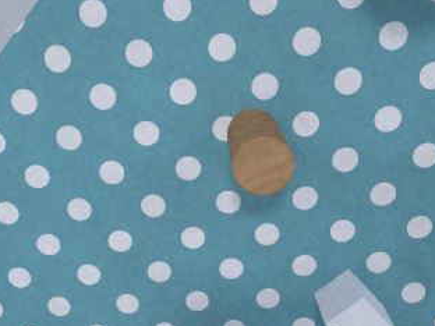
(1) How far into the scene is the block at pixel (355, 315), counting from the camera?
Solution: ~35.8 cm
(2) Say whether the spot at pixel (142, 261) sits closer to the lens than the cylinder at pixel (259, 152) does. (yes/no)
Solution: No
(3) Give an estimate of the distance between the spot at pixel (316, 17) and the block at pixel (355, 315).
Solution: ~18.6 cm
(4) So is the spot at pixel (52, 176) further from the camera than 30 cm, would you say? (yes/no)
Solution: Yes
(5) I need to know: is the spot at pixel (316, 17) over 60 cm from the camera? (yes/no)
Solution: No
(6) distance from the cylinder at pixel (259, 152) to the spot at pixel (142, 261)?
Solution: ~14.0 cm
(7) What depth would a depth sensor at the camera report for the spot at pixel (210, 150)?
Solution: ~35.9 cm
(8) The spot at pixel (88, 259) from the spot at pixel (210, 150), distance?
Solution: ~11.6 cm
